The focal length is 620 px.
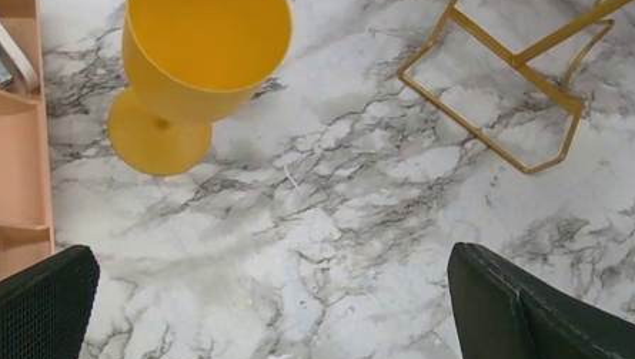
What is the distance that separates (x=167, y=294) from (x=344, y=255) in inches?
5.36

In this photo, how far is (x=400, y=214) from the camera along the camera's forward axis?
1.648 feet

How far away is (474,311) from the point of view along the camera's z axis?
0.429 feet

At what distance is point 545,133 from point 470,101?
0.084 metres

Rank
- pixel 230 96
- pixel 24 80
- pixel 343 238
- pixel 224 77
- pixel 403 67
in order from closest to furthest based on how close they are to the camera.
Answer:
1. pixel 230 96
2. pixel 224 77
3. pixel 24 80
4. pixel 343 238
5. pixel 403 67

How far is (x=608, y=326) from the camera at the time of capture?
0.306 ft

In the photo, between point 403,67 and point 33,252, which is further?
point 403,67

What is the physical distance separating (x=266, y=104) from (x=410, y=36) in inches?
6.27

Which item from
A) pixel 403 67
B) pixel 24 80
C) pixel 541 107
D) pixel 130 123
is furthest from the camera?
pixel 541 107

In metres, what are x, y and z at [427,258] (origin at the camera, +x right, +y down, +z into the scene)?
(0.088, 0.064, 0.500)

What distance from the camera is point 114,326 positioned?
0.400 meters

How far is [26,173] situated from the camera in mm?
378

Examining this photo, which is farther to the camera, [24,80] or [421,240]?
[421,240]

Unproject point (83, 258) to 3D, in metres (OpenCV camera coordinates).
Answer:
(-0.053, 0.018, 0.139)

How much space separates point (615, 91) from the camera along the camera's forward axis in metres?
0.636

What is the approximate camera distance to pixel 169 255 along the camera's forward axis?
1.396ft

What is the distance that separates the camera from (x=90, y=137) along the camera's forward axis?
428 millimetres

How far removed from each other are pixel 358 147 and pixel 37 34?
251mm

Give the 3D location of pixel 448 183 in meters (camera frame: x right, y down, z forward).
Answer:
(0.111, 0.003, 0.528)

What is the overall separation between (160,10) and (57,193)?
0.155 m

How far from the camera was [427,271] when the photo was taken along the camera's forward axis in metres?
0.497

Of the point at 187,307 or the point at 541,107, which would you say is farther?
the point at 541,107

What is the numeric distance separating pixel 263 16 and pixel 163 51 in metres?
0.068
